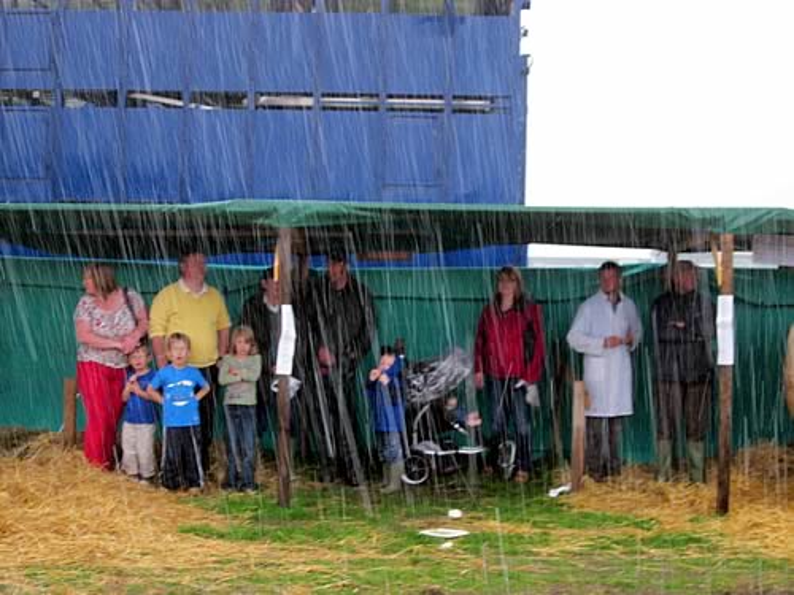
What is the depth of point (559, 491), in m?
10.453
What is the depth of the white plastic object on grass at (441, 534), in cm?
871.9
